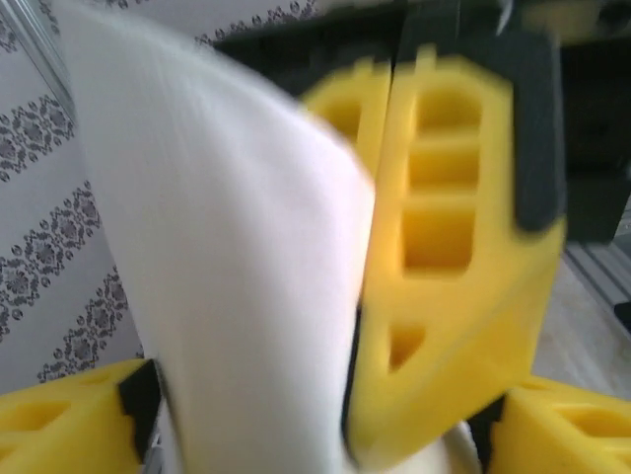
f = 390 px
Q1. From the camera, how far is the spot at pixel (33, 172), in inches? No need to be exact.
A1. Maybe 21 inches.

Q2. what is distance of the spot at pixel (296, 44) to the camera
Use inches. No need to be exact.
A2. Roughly 4 inches.

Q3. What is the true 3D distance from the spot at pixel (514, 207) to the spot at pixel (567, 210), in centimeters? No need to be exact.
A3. About 6 centimeters.

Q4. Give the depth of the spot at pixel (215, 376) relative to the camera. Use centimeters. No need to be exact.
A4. 6 centimeters, roughly.

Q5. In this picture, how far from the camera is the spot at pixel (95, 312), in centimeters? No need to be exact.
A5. Its depth is about 60 centimeters.

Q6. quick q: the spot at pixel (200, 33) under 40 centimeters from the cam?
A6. No.

